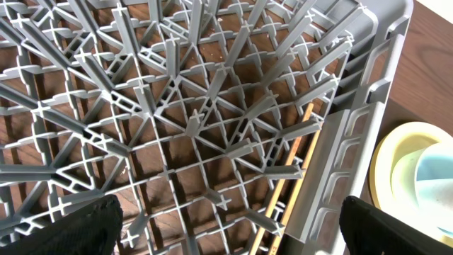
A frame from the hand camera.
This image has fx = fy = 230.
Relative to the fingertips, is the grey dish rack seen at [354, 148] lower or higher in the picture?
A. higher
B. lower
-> A
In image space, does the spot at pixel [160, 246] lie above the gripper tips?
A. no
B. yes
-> A
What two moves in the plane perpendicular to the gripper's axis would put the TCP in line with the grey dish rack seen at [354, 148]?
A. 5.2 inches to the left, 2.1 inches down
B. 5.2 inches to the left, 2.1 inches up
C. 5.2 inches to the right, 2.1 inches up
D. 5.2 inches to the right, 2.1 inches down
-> D
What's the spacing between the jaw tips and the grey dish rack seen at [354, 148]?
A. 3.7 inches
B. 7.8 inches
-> B
